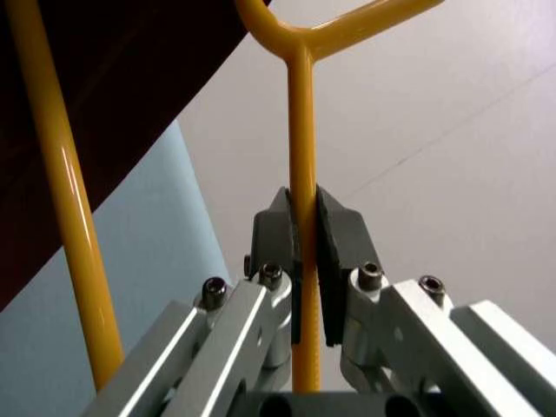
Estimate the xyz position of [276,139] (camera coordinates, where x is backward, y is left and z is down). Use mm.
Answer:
(-731, -5, -136)

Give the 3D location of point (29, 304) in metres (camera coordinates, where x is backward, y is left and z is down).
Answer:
(-0.467, 0.410, 0.118)

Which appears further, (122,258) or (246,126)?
(246,126)

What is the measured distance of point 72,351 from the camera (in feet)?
1.48

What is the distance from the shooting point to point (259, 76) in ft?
2.56

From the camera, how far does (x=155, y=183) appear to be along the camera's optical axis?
58.4cm

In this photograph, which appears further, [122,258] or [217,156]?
[217,156]

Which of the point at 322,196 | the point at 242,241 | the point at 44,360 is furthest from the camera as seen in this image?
the point at 242,241

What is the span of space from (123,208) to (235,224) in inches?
9.48

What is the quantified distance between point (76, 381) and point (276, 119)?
22.82 inches

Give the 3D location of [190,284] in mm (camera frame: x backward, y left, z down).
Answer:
(-514, 153, 102)

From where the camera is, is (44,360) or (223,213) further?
(223,213)

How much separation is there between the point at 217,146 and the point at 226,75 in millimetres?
165

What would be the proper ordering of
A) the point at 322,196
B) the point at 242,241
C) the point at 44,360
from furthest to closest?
the point at 242,241 → the point at 44,360 → the point at 322,196

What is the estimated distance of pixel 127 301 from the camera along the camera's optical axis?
0.49m

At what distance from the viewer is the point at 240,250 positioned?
66.5 cm

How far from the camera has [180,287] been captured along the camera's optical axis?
50.9 centimetres

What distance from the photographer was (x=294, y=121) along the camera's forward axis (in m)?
0.13

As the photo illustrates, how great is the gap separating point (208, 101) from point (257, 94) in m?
0.13

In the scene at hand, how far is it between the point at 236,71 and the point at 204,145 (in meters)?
0.19

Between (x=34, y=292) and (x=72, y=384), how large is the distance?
14.3 cm

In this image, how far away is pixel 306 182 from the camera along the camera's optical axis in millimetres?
123

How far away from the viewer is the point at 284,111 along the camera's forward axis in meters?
0.74
